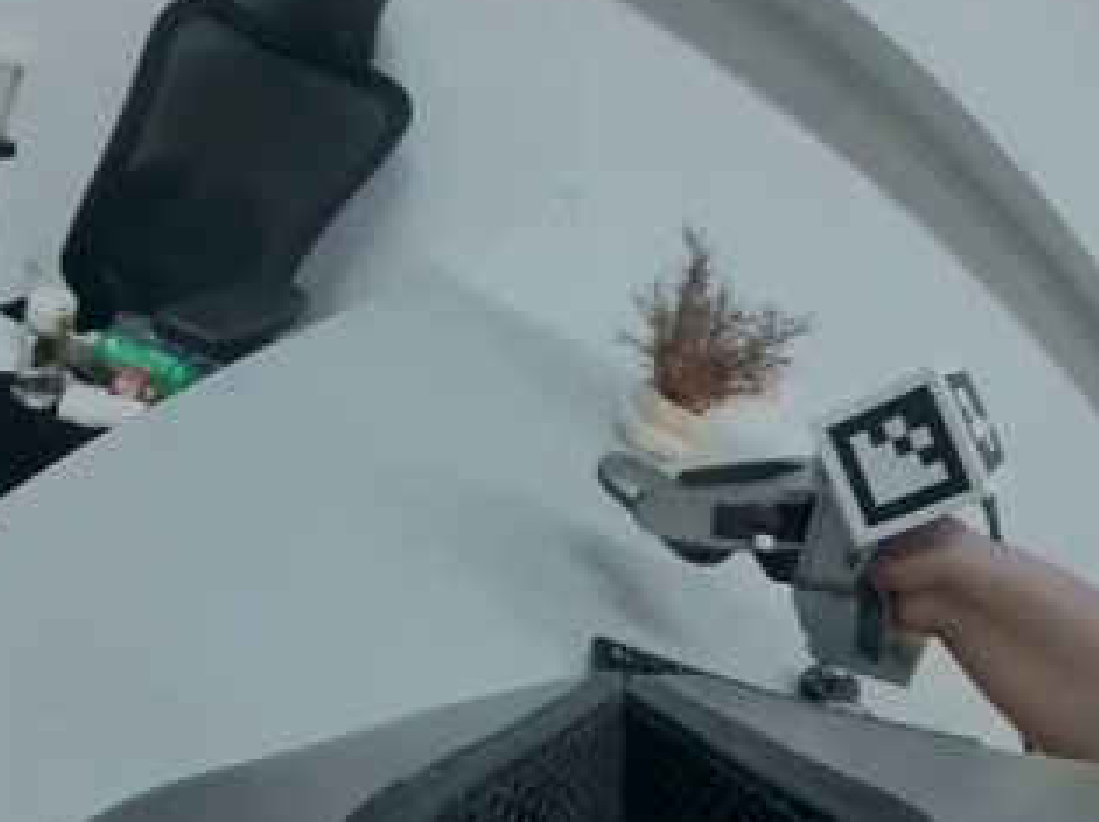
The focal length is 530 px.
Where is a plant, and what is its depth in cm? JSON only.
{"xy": [712, 351], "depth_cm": 63.2}
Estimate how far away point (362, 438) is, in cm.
37.9
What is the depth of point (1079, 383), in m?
1.088
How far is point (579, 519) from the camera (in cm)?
45.4
